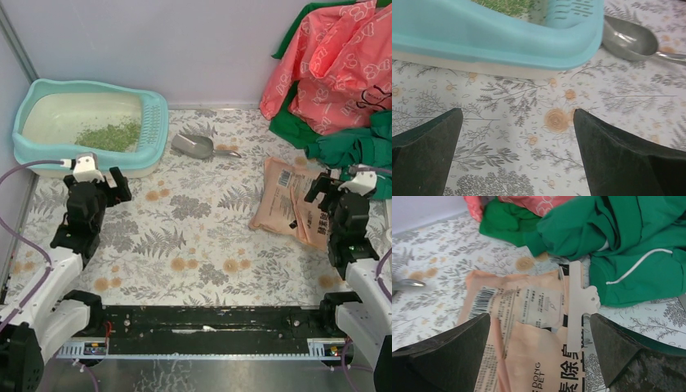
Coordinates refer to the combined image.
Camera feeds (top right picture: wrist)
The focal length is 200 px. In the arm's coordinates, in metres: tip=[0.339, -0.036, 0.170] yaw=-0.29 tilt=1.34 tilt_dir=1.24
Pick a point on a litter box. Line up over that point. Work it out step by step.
Litter box: at (440, 25)
Spot straight below the gripper: (501, 147)
Gap right in the image ≈ -0.082 m
Gap up in the image ≈ 0.108 m
Image right, in the arm's axes = (cos(yaw), sin(yaw)) = (cos(-0.29), sin(-0.29)) = (0.958, -0.286)
Image up, in the arm's axes = (-sin(yaw), cos(yaw)) = (0.286, 0.958)
Move = gap right · image right + gap up · image up = -0.082 · (0.958, -0.286) + 0.108 · (0.286, 0.958) = (-0.048, 0.127) m
New position = tip + move = (0.339, -0.036) + (-0.048, 0.127) = (0.291, 0.091) m
Distance to move = √((-0.048)² + 0.127²) = 0.136 m
Lined up already (within 0.02 m)? 0.136 ≥ 0.02, so no
